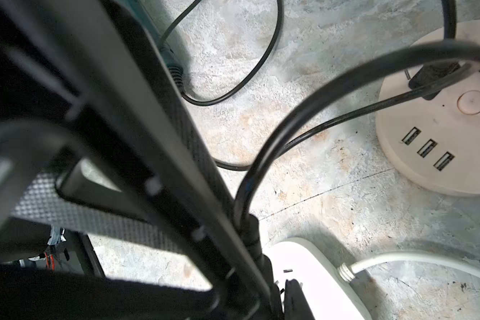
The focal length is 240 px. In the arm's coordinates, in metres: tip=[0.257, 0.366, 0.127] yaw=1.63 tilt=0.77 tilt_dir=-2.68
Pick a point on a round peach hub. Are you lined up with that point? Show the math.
Round peach hub: at (447, 173)
Where the gripper would land if lowered vertically: (257, 294)
Gap right in the image ≈ 0.094 m
Gap up in the image ≈ 0.054 m
Image right, in the arm's axes = (cos(yaw), sin(yaw)) = (cos(1.63), sin(1.63)) = (-0.059, 0.998)
Image up, in the arm's axes = (-sin(yaw), cos(yaw)) = (-0.998, -0.059)
Move = gap right × image right + gap up × image up = 0.094 × (-0.059, 0.998) + 0.054 × (-0.998, -0.059) = (-0.059, 0.091) m
New position = tip + move = (0.257, 0.366) + (-0.059, 0.091) = (0.198, 0.457) m
Length of the move = √((-0.059)² + 0.091²) = 0.108 m
Lined up (within 0.02 m)? 0.108 ≥ 0.02, so no
